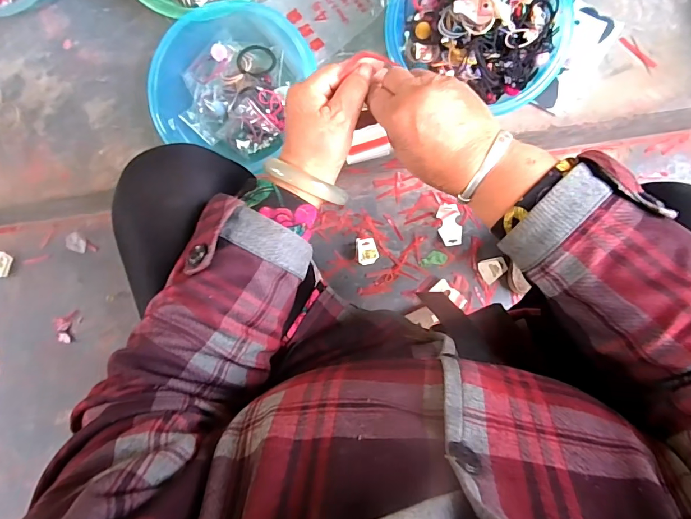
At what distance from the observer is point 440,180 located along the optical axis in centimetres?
30.7

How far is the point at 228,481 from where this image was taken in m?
0.223

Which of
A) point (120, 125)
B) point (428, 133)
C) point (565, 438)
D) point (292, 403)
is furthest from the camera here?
point (120, 125)

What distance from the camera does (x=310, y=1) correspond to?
0.606m

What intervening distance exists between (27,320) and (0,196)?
13.53 inches

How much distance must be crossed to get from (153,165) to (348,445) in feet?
0.982

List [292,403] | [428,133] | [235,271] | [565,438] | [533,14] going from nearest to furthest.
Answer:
[565,438], [292,403], [428,133], [235,271], [533,14]

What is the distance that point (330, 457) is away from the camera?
217mm

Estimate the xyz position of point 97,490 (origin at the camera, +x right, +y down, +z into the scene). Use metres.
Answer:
(-0.116, 0.108, 0.206)

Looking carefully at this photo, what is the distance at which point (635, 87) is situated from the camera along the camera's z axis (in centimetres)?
55.3

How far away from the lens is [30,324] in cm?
92.0

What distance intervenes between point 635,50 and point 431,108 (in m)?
0.471

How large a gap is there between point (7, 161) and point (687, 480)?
2.894 feet

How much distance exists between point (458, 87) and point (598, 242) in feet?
0.468

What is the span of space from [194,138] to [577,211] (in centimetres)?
54.7

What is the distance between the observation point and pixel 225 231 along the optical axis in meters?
0.330

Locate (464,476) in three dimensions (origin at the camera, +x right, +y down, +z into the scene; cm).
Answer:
(5.3, 9.6, 18.4)

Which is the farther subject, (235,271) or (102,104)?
(102,104)

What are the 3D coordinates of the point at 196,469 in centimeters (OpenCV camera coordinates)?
(-8.0, 11.4, 23.4)

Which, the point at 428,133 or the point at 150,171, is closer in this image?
the point at 428,133

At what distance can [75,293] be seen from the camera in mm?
903

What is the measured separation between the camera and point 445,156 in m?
0.292

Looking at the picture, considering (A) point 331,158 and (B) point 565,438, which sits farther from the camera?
(A) point 331,158
